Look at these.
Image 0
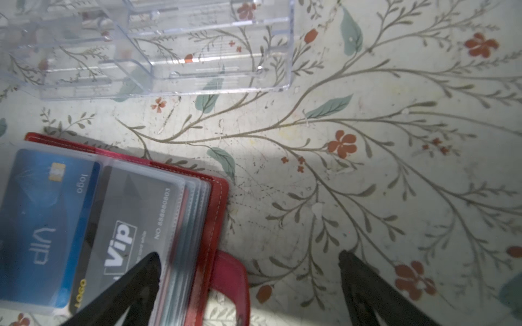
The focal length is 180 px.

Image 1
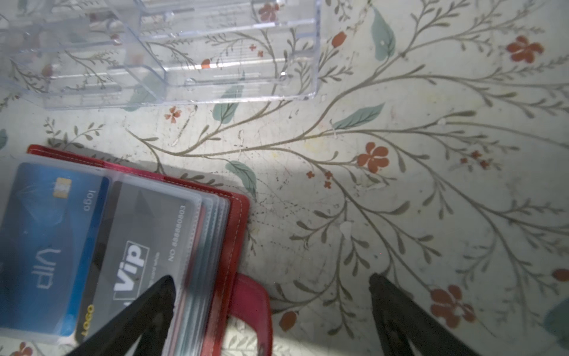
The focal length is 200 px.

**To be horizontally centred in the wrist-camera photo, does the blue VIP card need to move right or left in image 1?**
Right.

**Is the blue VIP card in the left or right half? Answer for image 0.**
Left.

